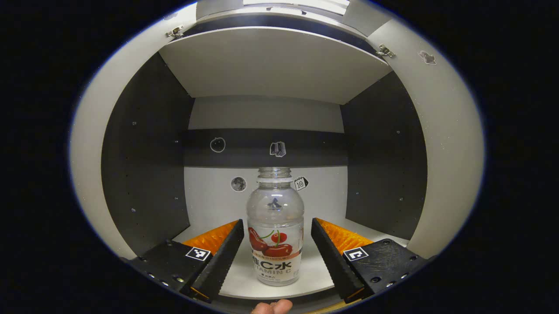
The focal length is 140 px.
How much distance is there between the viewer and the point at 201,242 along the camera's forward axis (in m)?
0.09

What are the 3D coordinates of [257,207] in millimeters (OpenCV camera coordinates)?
(-22, 48, 118)

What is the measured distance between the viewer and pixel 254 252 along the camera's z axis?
0.381 feet

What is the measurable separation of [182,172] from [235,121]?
0.688ft

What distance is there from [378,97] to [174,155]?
50.6cm

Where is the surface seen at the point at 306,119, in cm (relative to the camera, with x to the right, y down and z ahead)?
(6.8, -13.1, 38.5)

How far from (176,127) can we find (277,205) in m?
0.31

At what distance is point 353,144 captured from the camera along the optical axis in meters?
0.37

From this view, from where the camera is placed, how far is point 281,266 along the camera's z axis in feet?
0.35

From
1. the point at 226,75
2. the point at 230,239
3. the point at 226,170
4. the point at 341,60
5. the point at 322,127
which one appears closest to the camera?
the point at 230,239

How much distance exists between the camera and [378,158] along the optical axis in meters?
0.28

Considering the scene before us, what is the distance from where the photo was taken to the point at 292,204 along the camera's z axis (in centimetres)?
12.0

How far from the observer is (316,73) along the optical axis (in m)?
0.25

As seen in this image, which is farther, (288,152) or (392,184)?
(288,152)

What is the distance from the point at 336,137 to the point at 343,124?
0.207 ft

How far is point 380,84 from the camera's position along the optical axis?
225mm

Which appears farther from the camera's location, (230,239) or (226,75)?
(226,75)

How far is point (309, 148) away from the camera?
380 mm

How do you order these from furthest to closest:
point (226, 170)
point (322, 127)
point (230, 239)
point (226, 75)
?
point (322, 127)
point (226, 170)
point (226, 75)
point (230, 239)

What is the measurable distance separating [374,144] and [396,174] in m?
0.10

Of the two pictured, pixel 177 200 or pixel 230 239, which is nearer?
pixel 230 239

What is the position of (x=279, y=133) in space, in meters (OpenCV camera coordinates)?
(-0.008, -0.078, 0.367)

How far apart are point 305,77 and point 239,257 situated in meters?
0.46
